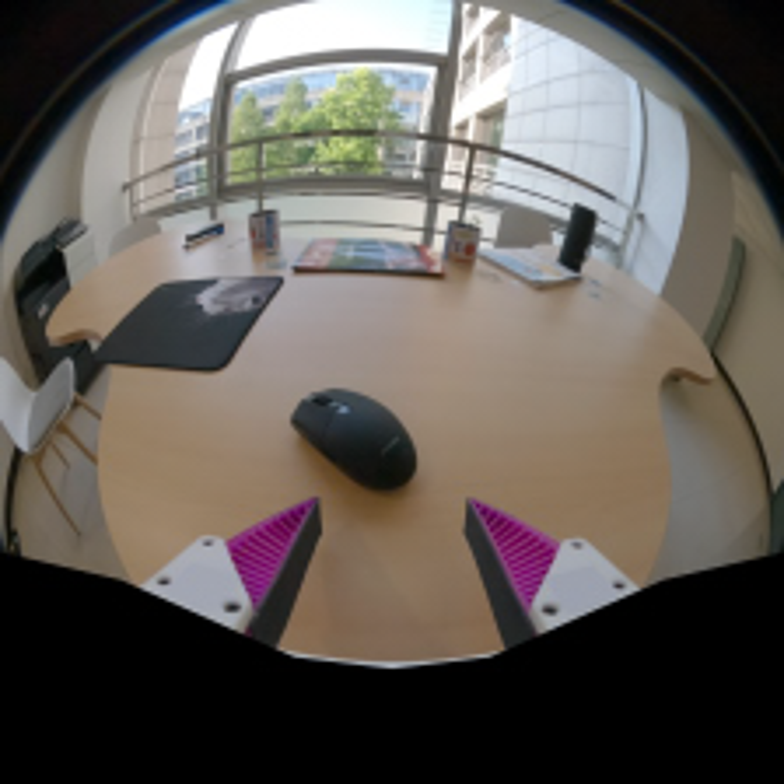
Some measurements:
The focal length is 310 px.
Is the black mouse small enough across to fit a 3 centimeters opening? (yes/no)
Answer: No.
In this picture, how far from the camera is the black mouse? Roughly is fine. Answer in a sentence.
Answer: The black mouse lies at roughly 22 centimeters from the camera.
